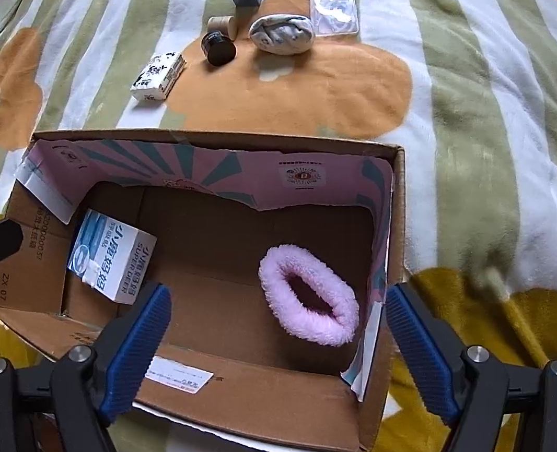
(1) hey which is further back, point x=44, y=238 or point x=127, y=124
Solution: Point x=127, y=124.
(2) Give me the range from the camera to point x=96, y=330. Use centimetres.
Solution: 25.2 cm.
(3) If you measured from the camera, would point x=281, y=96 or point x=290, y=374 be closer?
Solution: Point x=290, y=374.
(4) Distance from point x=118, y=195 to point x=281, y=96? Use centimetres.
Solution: 19.6 cm.
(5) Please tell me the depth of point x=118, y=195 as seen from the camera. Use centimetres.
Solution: 30.5 cm.
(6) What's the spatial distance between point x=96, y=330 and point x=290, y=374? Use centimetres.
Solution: 18.0 cm.
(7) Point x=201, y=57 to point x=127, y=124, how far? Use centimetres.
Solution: 12.4 cm.
